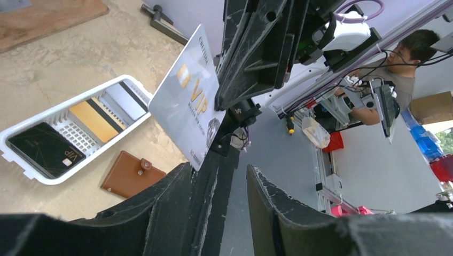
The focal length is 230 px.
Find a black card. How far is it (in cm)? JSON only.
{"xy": [51, 153], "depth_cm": 34.9}
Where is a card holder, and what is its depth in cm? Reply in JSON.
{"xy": [132, 175], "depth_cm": 43.9}
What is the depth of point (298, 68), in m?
0.545
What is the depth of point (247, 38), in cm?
17.1
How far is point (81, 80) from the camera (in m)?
0.477
